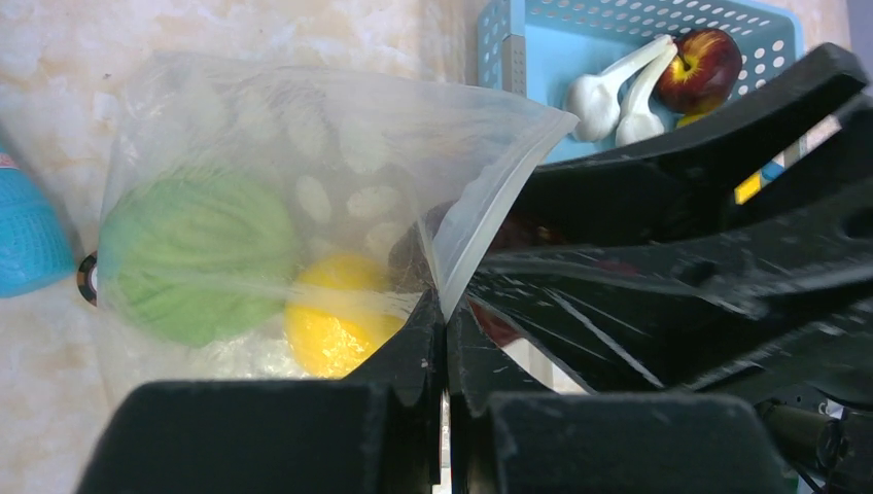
- For my lab report, what is the width of the red apple @ x=698, y=77? Measure in cm.
- 5.4 cm
- Which is closer: the yellow fruit @ x=338, y=326, the red apple @ x=698, y=77?
- the yellow fruit
- Measure how far the red apple @ x=698, y=77 and the yellow fruit @ x=338, y=326 are from each other. Measure in cm.
- 35.8 cm
